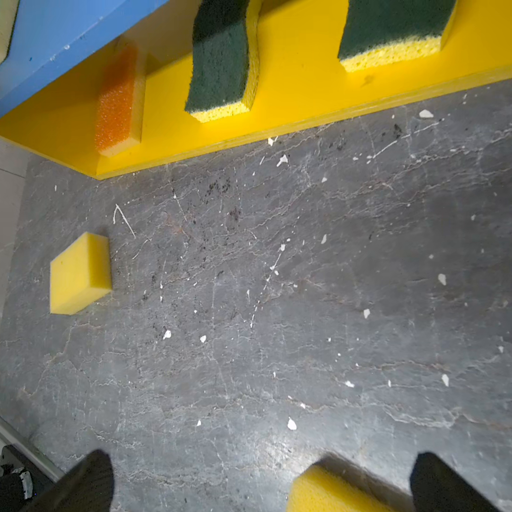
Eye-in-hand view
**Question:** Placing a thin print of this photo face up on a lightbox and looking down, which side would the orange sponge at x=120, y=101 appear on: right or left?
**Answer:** Left.

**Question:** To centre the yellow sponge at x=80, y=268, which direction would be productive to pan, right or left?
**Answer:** Left.

